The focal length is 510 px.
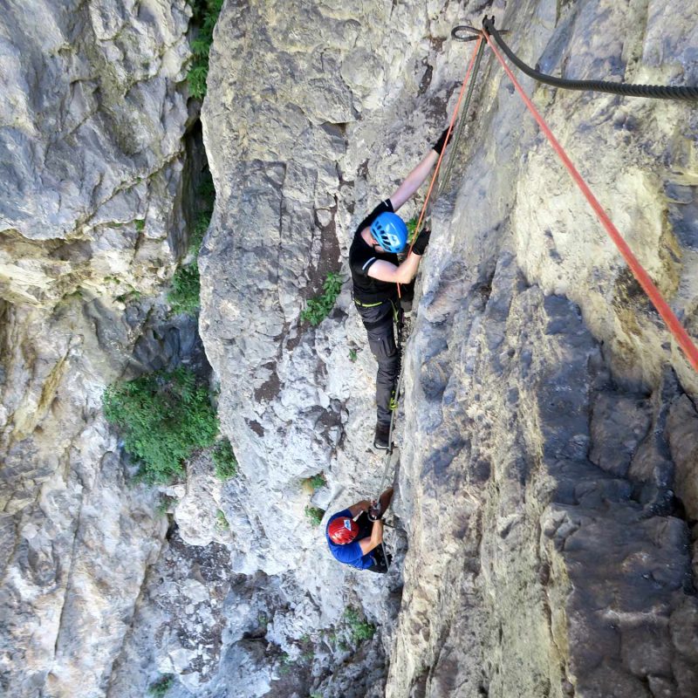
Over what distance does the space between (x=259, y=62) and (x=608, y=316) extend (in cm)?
577

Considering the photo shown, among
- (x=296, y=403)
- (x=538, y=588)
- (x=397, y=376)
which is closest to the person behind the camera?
(x=538, y=588)

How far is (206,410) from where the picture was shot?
9.42 meters

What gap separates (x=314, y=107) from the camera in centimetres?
654

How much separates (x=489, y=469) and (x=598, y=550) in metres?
1.12

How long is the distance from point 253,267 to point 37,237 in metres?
3.06

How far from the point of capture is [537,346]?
10.2 ft

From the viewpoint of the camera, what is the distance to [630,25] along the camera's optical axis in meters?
2.71

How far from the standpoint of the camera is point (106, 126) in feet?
23.5

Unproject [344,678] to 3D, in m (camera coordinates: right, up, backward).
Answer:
(-0.07, -5.14, -7.90)

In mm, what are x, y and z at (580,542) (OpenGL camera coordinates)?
(1063, -887, -2324)

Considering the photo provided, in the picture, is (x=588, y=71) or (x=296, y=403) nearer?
(x=588, y=71)

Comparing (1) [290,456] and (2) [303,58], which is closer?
(2) [303,58]

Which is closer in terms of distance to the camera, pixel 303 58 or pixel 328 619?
pixel 303 58

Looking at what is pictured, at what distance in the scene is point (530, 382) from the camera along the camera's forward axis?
3051 mm

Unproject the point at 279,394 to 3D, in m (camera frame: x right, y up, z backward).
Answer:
(-1.02, -0.68, -7.46)

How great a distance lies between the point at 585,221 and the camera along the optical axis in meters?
2.91

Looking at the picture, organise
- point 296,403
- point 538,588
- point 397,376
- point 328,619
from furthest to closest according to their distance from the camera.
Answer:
point 328,619 → point 296,403 → point 397,376 → point 538,588

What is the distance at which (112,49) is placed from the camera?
6926 mm

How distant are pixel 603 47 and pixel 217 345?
238 inches

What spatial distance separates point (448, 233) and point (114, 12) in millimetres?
5755

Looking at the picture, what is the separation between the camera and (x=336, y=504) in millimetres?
7629

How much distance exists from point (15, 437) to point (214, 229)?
5.25 metres
